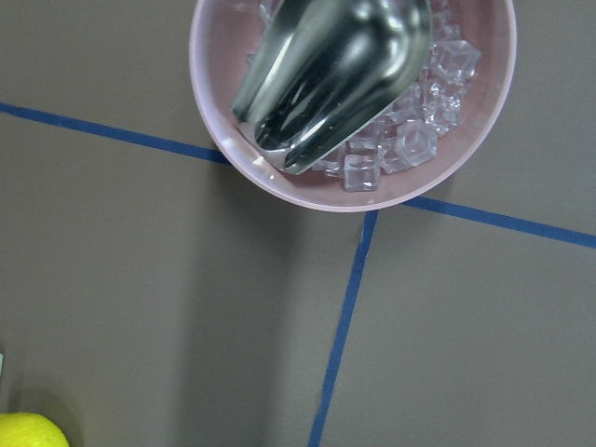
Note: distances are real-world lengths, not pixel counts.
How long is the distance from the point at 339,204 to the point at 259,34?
152 millimetres

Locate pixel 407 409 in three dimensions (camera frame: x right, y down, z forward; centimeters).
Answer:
(9.5, 16.5, 37.9)

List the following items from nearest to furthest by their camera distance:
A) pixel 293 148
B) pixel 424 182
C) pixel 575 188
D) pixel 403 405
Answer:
pixel 424 182 < pixel 293 148 < pixel 575 188 < pixel 403 405

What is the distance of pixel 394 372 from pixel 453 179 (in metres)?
0.174

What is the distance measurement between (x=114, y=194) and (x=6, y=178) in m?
0.106

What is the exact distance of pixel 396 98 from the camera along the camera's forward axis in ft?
0.903

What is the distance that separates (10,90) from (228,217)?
0.767ft

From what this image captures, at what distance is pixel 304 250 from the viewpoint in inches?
14.84

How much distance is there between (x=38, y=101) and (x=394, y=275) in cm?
35.6

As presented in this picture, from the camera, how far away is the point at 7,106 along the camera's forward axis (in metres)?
0.395

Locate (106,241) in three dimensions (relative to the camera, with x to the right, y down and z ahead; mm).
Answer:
(-177, 18, 395)

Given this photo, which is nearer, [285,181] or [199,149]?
[285,181]

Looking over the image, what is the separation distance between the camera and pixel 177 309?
15.47 inches

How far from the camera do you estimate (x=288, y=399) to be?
38.9 cm

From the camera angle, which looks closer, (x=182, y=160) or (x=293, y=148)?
(x=293, y=148)

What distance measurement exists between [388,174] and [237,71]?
0.136 metres

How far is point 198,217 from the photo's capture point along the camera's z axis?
38.4cm

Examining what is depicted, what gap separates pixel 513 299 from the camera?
36.2 centimetres

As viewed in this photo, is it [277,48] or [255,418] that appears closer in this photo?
[277,48]

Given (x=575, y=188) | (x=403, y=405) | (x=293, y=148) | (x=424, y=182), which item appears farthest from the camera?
(x=403, y=405)

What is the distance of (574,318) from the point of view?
0.359 meters

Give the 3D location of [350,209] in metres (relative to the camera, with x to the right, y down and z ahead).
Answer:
(0.033, -0.008, 0.274)

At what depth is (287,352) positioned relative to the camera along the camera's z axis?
0.386 m
